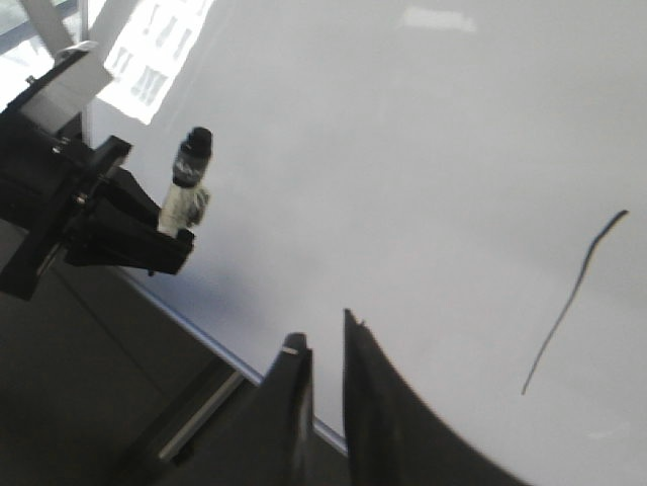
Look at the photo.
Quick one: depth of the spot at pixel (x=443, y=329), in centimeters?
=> About 40.2 cm
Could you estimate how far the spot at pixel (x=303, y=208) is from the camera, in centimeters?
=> About 48.5 cm
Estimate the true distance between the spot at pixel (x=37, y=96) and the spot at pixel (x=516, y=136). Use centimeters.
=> About 30.8 cm
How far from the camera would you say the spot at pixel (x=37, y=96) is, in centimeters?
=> About 31.0 cm
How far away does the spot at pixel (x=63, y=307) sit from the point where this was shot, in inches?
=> About 37.9 in
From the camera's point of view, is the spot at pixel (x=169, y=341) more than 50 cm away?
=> Yes
